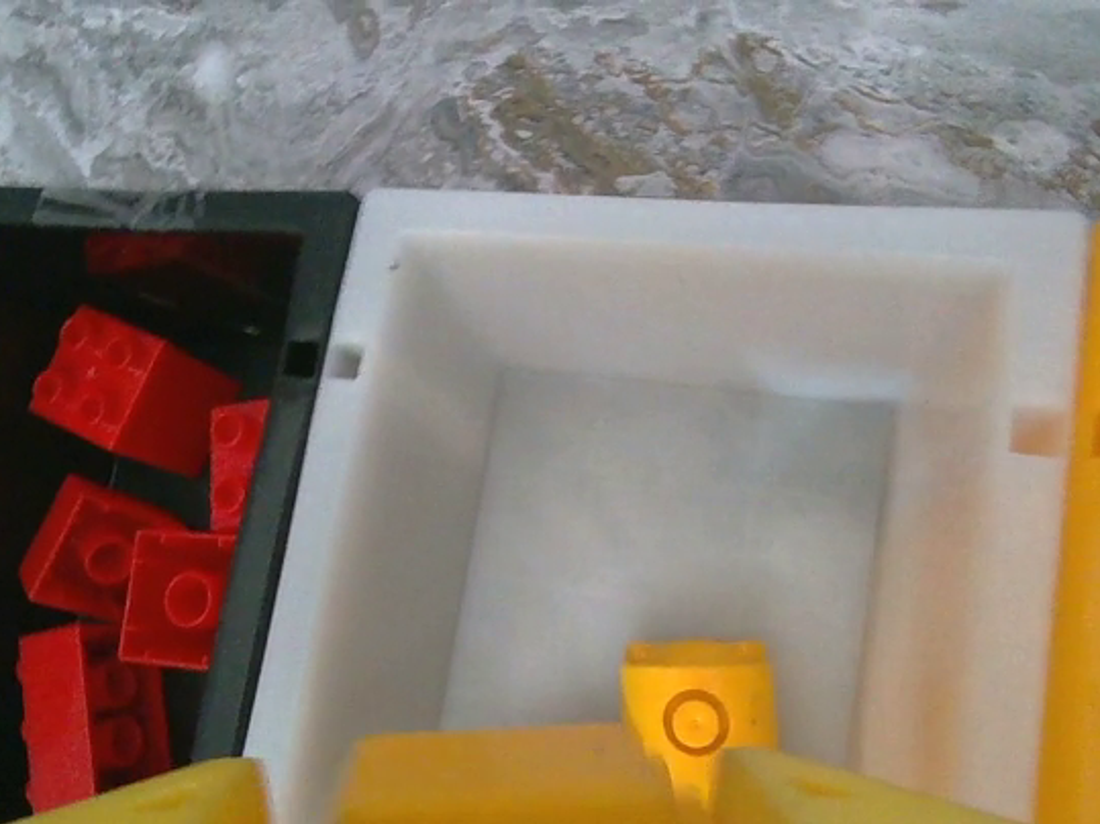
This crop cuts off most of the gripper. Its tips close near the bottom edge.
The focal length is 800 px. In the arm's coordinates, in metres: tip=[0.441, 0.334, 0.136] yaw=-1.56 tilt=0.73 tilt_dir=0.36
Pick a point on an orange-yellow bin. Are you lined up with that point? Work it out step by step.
Orange-yellow bin: pixel (1084, 612)
Going straight down, the gripper lands at: (491, 792)
Error right in the picture: about 0.075 m
Error up in the picture: about 0.019 m
Picture right, in the arm's axes = (cos(yaw), sin(yaw)) = (cos(-1.56), sin(-1.56)) = (0.011, -1.000)
Picture up, in the arm's axes = (-sin(yaw), cos(yaw)) = (1.000, 0.011)
Move = error right * picture right + error up * picture up = 0.075 * (0.011, -1.000) + 0.019 * (1.000, 0.011) = (0.020, -0.075) m
New position = tip + move = (0.441, 0.334) + (0.020, -0.075) = (0.461, 0.259) m
Length of the move = sqrt(0.020^2 + (-0.075)^2) = 0.078 m
Lined up (within 0.02 m)? 0.078 >= 0.02, so no
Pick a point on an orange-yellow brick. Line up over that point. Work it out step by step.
Orange-yellow brick: pixel (698, 716)
Going straight down, the gripper lands at: (491, 792)
Error right in the picture: about 0.020 m
Error up in the picture: about 0.005 m
Picture right, in the arm's axes = (cos(yaw), sin(yaw)) = (cos(-1.56), sin(-1.56)) = (0.011, -1.000)
Picture up, in the arm's axes = (-sin(yaw), cos(yaw)) = (1.000, 0.011)
Move = error right * picture right + error up * picture up = 0.020 * (0.011, -1.000) + 0.005 * (1.000, 0.011) = (0.005, -0.020) m
New position = tip + move = (0.441, 0.334) + (0.005, -0.020) = (0.446, 0.314) m
Length of the move = sqrt(0.005^2 + (-0.020)^2) = 0.021 m
Lined up before the move (within 0.02 m)? 0.021 >= 0.02, so no
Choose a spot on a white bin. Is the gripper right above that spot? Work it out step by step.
White bin: pixel (707, 215)
Going straight down, the gripper lands at: (491, 792)
Error right in the picture: about 0.031 m
Error up in the picture: about 0.088 m
Picture right, in the arm's axes = (cos(yaw), sin(yaw)) = (cos(-1.56), sin(-1.56)) = (0.011, -1.000)
Picture up, in the arm's axes = (-sin(yaw), cos(yaw)) = (1.000, 0.011)
Move = error right * picture right + error up * picture up = 0.031 * (0.011, -1.000) + 0.088 * (1.000, 0.011) = (0.088, -0.030) m
New position = tip + move = (0.441, 0.334) + (0.088, -0.030) = (0.529, 0.304) m
Length of the move = sqrt(0.088^2 + (-0.030)^2) = 0.093 m
Lined up (within 0.02 m)? 0.093 >= 0.02, so no
